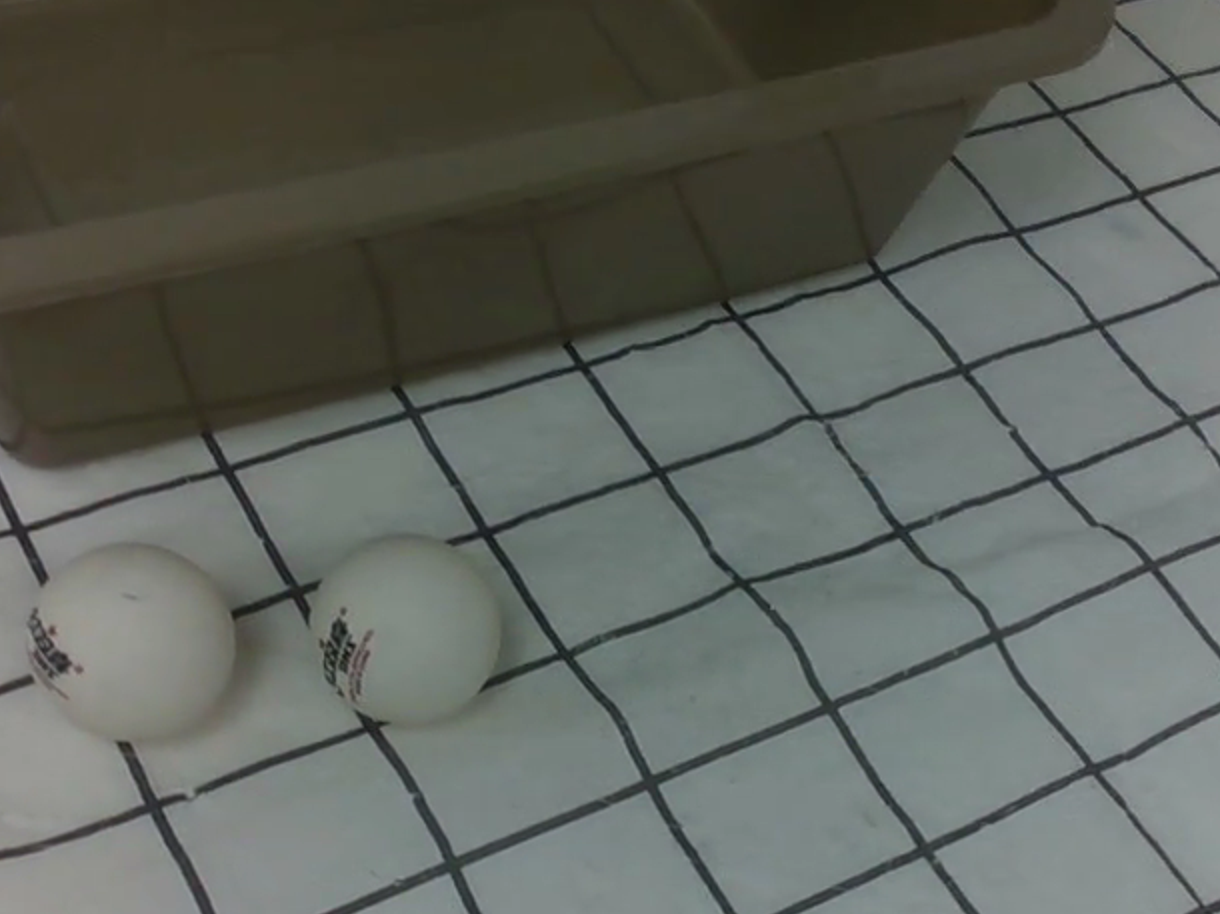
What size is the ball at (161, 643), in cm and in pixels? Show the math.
True span ~ 3.9 cm
Endpoints: (31, 643), (235, 643)
Span in pixels = 235 - 31 = 204 px
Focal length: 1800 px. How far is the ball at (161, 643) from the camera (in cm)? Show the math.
Distance = focal length * true span / span in pixels = 1800 * 3.9 / 204 = 34.4 cm
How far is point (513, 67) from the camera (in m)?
0.534
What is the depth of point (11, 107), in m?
0.488
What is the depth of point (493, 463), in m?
0.444
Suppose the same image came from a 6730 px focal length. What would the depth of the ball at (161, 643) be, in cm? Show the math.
Distance = focal length * true span / span in pixels = 6730 * 3.9 / 204 = 128.7 cm
